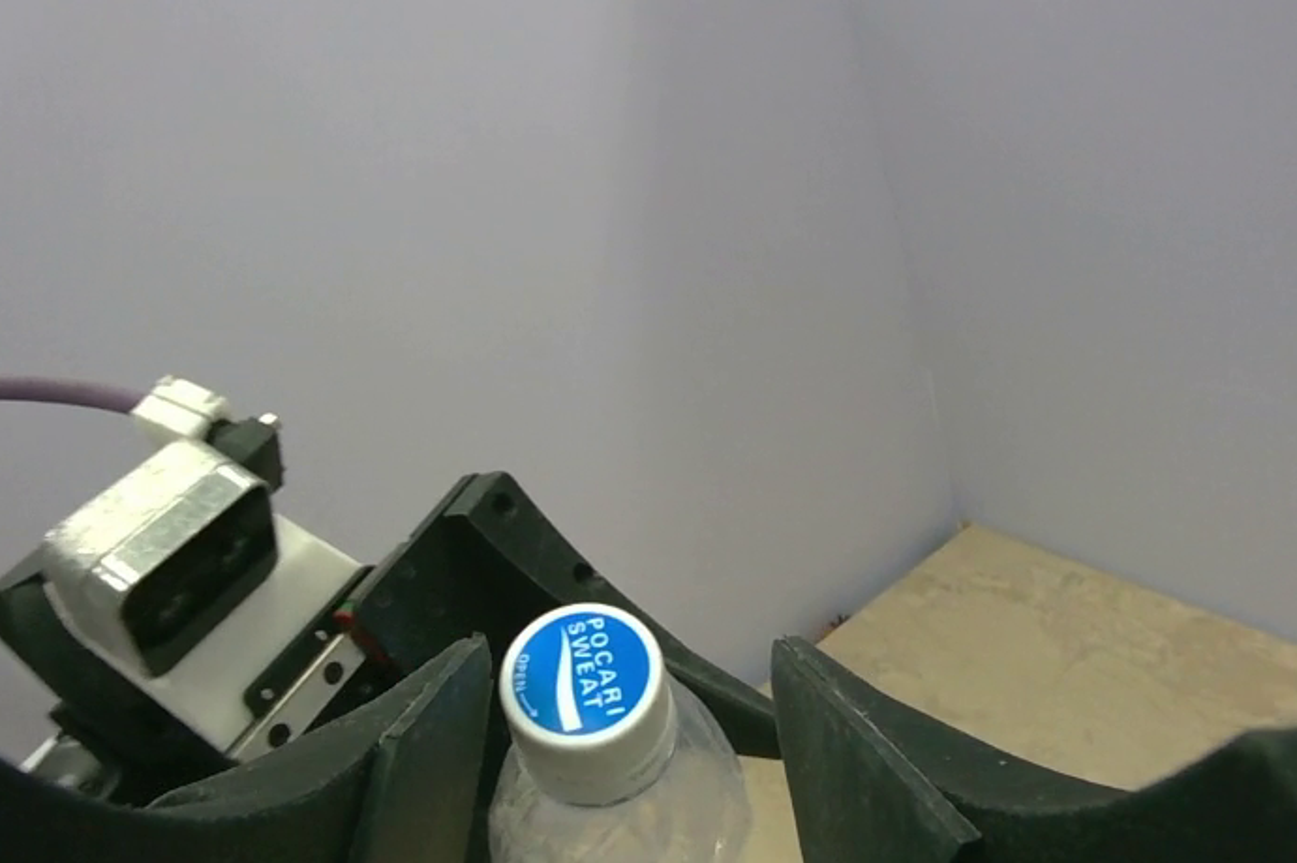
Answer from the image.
How wide is the cap at (580,683), so I know how far to open the claw?
Answer: around 28 mm
Give the depth of the cap at (580,683) relative to the camera.
Answer: around 140 mm
How far into the scene is the bottle at (620,805), counting from the camera?
Answer: around 149 mm
